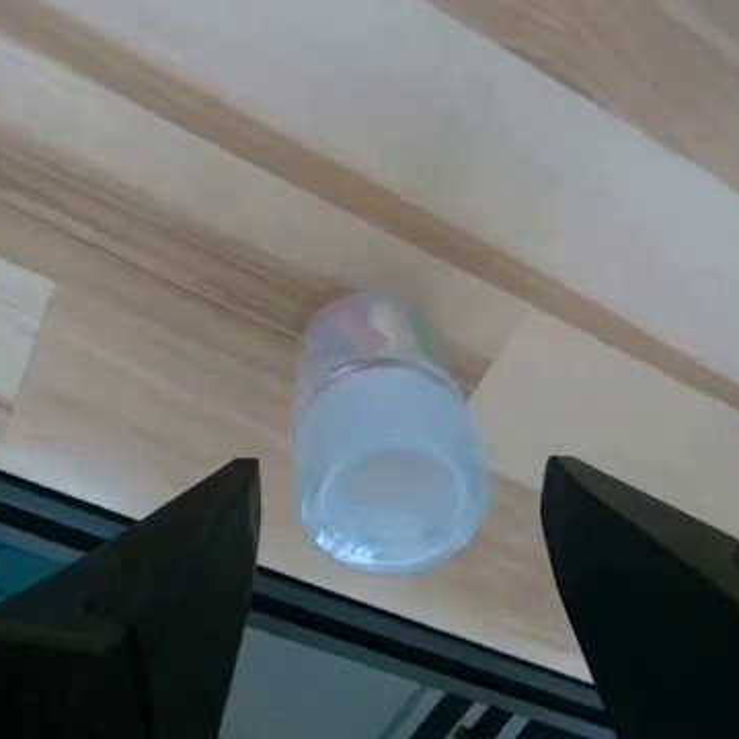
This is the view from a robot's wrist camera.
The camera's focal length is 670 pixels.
Query: What's the left-right, up-down, front-back correction to get the jaws on the translucent bottle?
Result: To get to the translucent bottle: 2 mm to the left, 1 mm up and 5 mm forward.
